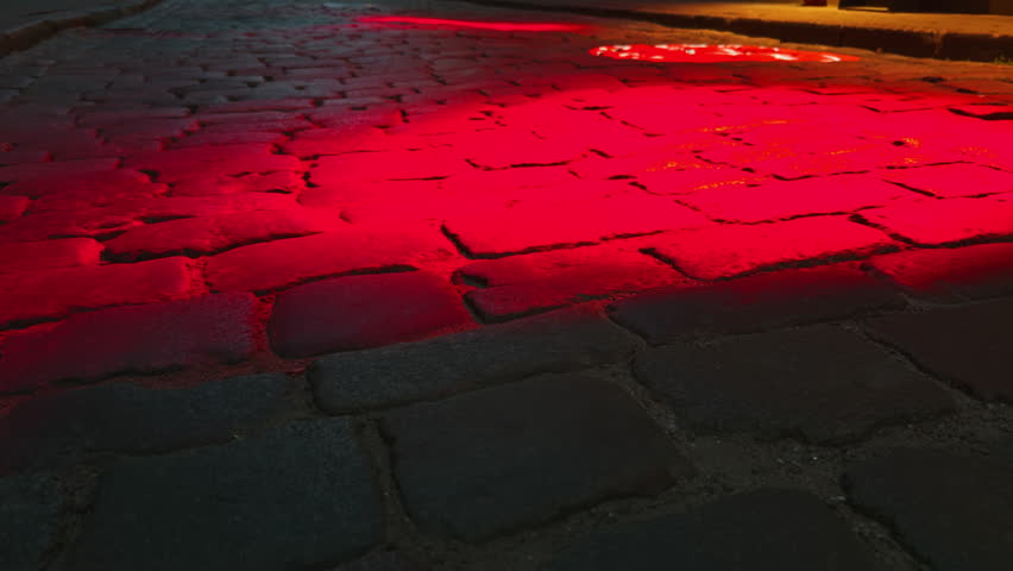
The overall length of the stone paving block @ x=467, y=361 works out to 0.241m.
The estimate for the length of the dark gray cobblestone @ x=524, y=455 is 0.179m.
